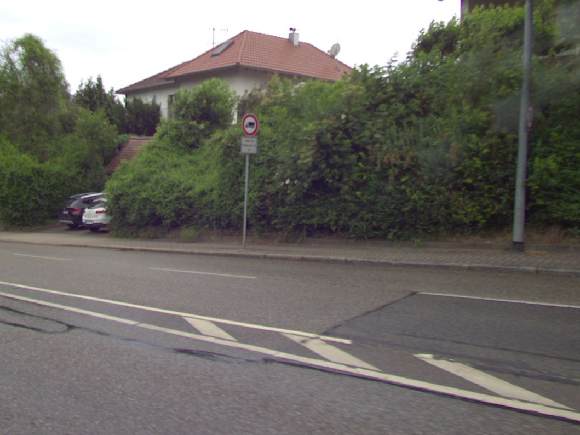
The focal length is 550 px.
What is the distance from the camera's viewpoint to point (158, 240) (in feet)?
61.1

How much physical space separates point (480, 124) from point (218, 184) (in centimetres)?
758

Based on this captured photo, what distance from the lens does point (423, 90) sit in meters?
14.9

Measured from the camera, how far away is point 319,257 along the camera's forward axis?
13.7m

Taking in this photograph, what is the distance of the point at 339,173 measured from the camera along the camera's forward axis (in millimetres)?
14416

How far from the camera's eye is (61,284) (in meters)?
9.87

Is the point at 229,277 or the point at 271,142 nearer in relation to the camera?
the point at 229,277

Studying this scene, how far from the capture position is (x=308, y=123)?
48.3 feet

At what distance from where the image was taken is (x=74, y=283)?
9945 millimetres

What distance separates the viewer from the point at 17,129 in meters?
29.0

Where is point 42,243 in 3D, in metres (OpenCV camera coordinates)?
(-10.10, 1.08, 21.23)

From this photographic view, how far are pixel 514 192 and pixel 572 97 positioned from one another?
2.20 m

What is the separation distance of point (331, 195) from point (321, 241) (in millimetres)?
1256

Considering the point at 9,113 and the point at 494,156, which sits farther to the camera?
the point at 9,113

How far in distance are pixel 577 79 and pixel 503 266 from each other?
15.3ft

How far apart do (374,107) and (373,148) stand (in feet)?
6.26

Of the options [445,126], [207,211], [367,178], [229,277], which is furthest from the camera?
[207,211]

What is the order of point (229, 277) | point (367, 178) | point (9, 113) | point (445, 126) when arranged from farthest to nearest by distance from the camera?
point (9, 113) → point (367, 178) → point (445, 126) → point (229, 277)

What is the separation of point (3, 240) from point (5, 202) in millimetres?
2886

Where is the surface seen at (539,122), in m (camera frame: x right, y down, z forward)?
(5.16, -1.96, 12.42)

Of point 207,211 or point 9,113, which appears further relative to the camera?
point 9,113

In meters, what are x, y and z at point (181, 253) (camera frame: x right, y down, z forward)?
(-3.20, 1.02, 15.75)

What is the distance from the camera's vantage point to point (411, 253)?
13.6 m
